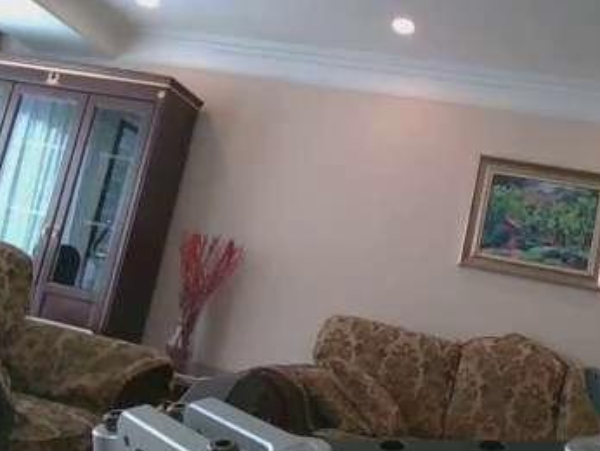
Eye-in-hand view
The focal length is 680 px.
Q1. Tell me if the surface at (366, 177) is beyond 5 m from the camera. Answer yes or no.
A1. No

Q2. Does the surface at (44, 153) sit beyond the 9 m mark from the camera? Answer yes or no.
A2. No

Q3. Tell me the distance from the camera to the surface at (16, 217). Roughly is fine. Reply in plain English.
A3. By my estimate, the surface at (16, 217) is 4.1 m from the camera.

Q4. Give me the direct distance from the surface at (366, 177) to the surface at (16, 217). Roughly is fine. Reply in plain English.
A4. The surface at (16, 217) lies at a distance from the surface at (366, 177) of about 2.0 m.

